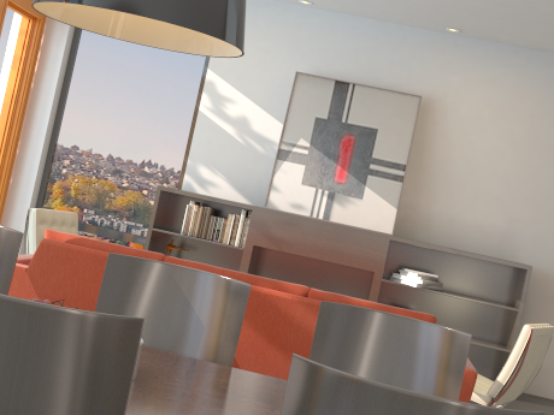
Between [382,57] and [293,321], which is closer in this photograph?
[293,321]

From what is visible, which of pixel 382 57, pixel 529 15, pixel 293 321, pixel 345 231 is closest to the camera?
pixel 293 321

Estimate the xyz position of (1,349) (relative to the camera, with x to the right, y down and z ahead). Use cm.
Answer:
(-51, 26, 196)

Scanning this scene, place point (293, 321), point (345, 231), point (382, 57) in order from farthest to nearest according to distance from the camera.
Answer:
point (382, 57)
point (345, 231)
point (293, 321)

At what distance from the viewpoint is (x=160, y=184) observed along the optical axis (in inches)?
411

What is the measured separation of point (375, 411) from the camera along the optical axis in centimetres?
189

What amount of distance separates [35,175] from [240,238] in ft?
7.30

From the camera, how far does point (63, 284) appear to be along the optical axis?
217 inches

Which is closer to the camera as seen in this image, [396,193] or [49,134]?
[396,193]

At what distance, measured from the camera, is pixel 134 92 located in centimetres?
1048

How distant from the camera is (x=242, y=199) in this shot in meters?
10.3

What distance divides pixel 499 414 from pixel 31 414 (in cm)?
85

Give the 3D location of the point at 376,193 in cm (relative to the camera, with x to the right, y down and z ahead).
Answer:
(91, -14, 985)

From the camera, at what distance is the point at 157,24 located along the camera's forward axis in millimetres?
3045

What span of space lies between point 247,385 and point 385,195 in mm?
6901

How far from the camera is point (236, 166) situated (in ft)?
33.8

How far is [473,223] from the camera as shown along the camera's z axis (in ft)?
33.1

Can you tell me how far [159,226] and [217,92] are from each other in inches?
57.0

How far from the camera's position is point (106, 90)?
1051cm

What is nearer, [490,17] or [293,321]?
[293,321]

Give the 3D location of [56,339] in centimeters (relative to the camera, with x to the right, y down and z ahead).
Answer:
(-41, 24, 196)

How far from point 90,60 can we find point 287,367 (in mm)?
5911

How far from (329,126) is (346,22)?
1.06 m
